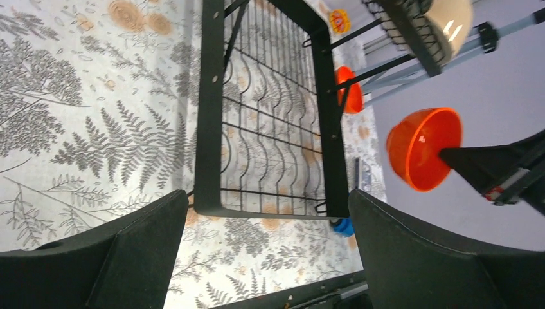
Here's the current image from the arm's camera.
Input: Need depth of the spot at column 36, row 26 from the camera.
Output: 10in.
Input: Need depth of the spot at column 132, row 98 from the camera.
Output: 12in.
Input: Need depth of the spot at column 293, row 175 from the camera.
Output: 19in.
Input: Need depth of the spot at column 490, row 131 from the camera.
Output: 27in.
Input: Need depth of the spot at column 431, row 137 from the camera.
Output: 15in.
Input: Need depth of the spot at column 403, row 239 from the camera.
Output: 3in.
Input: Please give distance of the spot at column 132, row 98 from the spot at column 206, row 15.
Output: 6in.
